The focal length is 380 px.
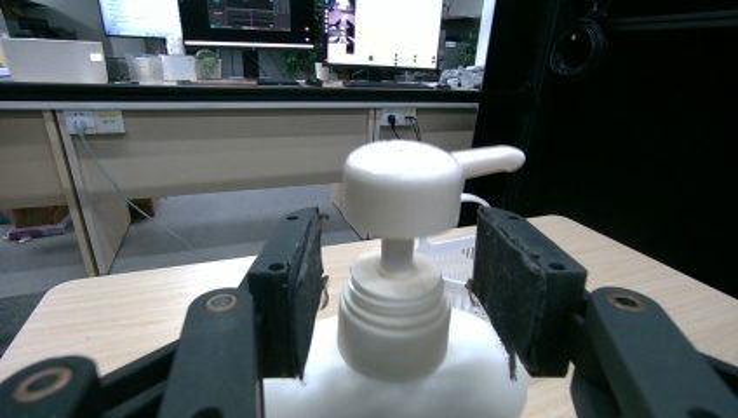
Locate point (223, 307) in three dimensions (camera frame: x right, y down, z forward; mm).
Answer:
(-26, 17, 66)

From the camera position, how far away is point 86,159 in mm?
1386

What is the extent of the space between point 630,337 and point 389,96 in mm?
1213

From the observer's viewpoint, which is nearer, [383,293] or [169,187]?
[383,293]

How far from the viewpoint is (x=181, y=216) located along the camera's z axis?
6.893 feet

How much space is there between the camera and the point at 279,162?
5.432 feet

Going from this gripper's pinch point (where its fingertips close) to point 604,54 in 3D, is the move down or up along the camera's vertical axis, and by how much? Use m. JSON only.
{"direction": "up", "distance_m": 0.481}

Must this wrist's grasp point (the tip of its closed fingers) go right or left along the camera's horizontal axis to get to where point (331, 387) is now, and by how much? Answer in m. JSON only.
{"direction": "left", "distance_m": 0.021}

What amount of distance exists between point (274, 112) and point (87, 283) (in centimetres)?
122.1

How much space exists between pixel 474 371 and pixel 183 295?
408 mm

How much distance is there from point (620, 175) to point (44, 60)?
1.929 metres

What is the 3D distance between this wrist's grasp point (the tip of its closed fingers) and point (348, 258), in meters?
0.424

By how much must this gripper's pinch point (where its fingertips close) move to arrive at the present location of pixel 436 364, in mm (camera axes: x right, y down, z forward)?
(11, 40, 2)

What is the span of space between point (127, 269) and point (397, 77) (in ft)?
5.151

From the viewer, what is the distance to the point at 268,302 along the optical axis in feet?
0.237

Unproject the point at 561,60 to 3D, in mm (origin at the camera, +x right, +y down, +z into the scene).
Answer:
(637, -495, 1245)

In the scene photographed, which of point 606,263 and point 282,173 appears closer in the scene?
point 606,263

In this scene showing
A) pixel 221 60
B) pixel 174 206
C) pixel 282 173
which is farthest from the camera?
pixel 174 206

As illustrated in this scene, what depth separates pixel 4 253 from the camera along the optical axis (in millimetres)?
1697

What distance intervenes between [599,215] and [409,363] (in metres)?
1.399

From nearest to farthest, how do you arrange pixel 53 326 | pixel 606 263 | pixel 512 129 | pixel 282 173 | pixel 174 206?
pixel 53 326
pixel 606 263
pixel 512 129
pixel 282 173
pixel 174 206

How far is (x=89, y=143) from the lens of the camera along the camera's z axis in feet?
4.498

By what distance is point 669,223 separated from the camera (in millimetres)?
1093

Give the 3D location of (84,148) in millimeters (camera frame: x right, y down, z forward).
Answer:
(-1042, -222, 1371)

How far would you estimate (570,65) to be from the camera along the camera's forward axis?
4.061ft

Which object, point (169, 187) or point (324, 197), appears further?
point (324, 197)

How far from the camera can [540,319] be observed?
73 millimetres
